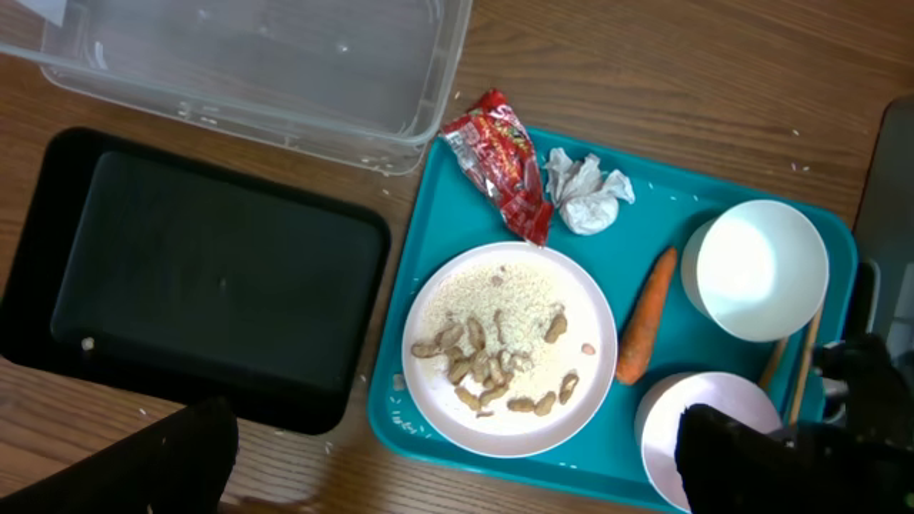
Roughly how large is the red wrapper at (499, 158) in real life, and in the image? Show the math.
True span ≈ 12.2 cm
Edges: (469, 110), (547, 235)
Span in pixels = √((547 − 469)² + (235 − 110)²) = 147 px
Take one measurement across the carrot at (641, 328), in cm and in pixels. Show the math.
True span ≈ 11.8 cm
Edges: (626, 383), (662, 255)
Span in pixels = √((662 − 626)² + (383 − 255)²) = 133 px
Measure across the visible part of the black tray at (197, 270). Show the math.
True span ≈ 20.0 cm
Edges: (161, 396), (226, 170)
Span in pixels = √((226 − 161)² + (396 − 170)²) = 235 px
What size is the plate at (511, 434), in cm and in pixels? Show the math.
True span ≈ 18.5 cm
Edges: (509, 243), (509, 457)
Span in pixels = 457 − 243 = 214 px
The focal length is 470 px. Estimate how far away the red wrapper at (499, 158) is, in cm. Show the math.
Depth = focal length × true span ÷ span in pixels = 470 × 12.2 ÷ 147 = 39.0 cm
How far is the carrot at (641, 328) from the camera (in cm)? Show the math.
Depth = focal length × true span ÷ span in pixels = 470 × 11.8 ÷ 133 = 41.7 cm
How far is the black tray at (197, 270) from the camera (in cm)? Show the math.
Depth = focal length × true span ÷ span in pixels = 470 × 20.0 ÷ 235 = 40.0 cm
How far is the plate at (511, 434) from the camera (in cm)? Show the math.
Depth = focal length × true span ÷ span in pixels = 470 × 18.5 ÷ 214 = 40.6 cm
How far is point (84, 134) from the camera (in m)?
0.365
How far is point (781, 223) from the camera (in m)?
0.395
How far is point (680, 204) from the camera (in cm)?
42.9
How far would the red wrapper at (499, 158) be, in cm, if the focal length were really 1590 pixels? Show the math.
Depth = focal length × true span ÷ span in pixels = 1590 × 12.2 ÷ 147 = 132.0 cm
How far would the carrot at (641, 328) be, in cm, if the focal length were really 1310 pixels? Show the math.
Depth = focal length × true span ÷ span in pixels = 1310 × 11.8 ÷ 133 = 116.2 cm
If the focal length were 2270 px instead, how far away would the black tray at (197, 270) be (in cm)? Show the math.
Depth = focal length × true span ÷ span in pixels = 2270 × 20.0 ÷ 235 = 193.2 cm
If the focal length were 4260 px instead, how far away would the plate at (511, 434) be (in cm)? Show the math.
Depth = focal length × true span ÷ span in pixels = 4260 × 18.5 ÷ 214 = 368.3 cm
